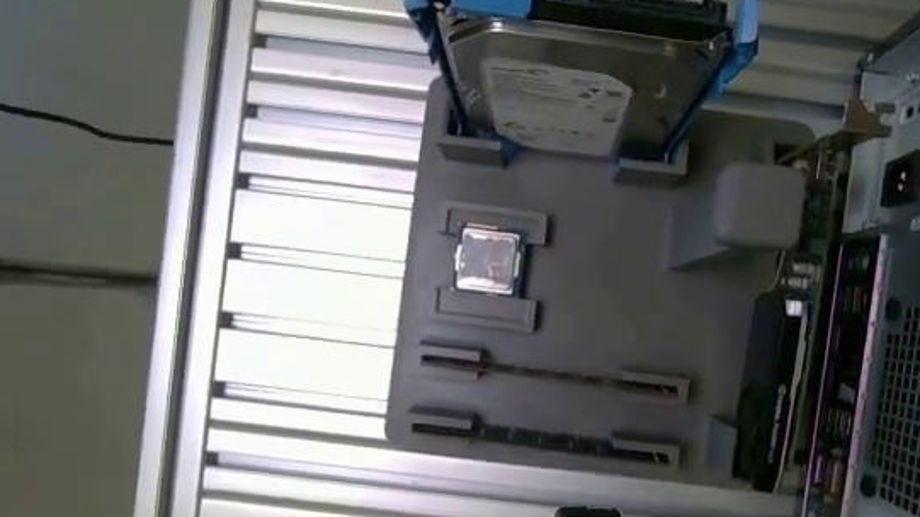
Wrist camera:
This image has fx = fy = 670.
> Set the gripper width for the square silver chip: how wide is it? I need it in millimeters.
35 mm.
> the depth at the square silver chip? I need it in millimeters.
356 mm.
